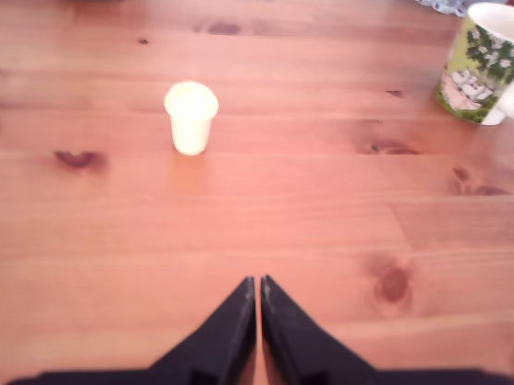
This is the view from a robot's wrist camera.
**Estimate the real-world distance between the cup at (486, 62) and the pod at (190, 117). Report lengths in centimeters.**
Estimated: 26.0 centimeters.

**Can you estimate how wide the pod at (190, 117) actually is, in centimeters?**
It measures about 3.2 centimeters.

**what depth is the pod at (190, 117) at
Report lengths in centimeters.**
27.9 centimeters, roughly.

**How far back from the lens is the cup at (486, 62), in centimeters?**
35.3 centimeters or so.

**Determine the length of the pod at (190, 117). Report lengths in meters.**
About 0.050 meters, I think.

